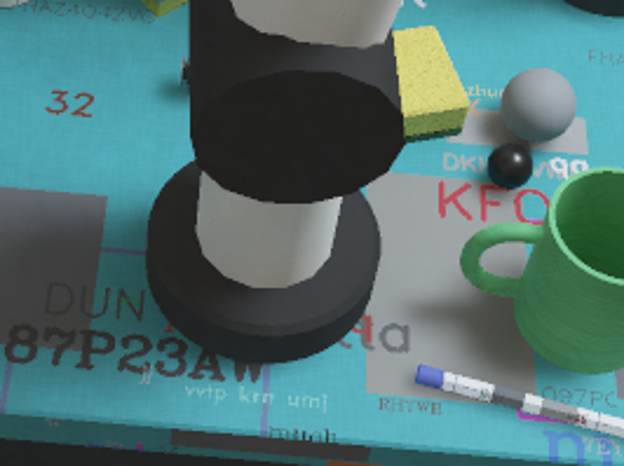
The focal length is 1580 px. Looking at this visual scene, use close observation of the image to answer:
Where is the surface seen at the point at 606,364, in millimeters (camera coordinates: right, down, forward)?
(151, 67, 832)

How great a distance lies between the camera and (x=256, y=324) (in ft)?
2.598

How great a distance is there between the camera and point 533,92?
2.939 feet

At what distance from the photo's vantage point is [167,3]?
947 mm

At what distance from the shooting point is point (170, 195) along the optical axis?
32.75 inches

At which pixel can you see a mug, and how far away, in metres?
[608, 240], 0.858 metres

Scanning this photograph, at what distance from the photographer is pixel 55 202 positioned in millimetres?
864

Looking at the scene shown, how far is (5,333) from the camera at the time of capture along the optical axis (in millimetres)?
812

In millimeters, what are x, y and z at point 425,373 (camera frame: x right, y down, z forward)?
(58, 71, 816)

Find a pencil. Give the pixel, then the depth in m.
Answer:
[540,406], 0.814 m

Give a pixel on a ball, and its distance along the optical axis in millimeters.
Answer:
(538, 104), 895 millimeters

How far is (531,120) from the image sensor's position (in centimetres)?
89.8

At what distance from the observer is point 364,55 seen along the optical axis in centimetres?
66.5
